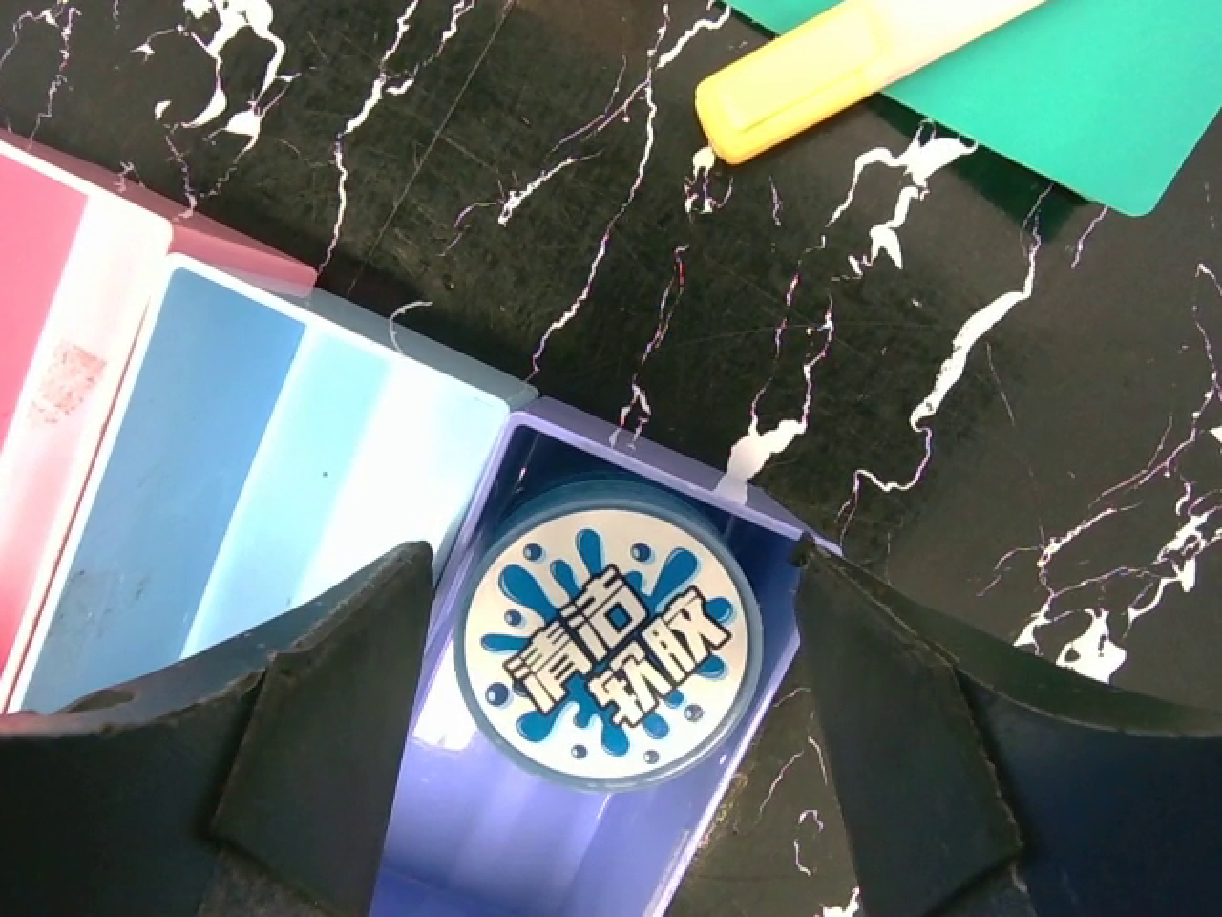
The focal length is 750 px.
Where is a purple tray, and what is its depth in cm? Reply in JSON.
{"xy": [485, 839], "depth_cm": 23.8}
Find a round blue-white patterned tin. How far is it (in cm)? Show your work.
Pixel: (608, 640)
Endpoints: (519, 763), (701, 513)
Apparent span = √((701 - 519)² + (763 - 513)²) = 309 px
Actual span ≈ 6.5 cm
Distance = focal length · actual span / apparent span = 750 · 6.5 / 309 = 15.8 cm
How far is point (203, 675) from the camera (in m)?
0.085
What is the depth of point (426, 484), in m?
0.221
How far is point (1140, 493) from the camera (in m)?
0.221
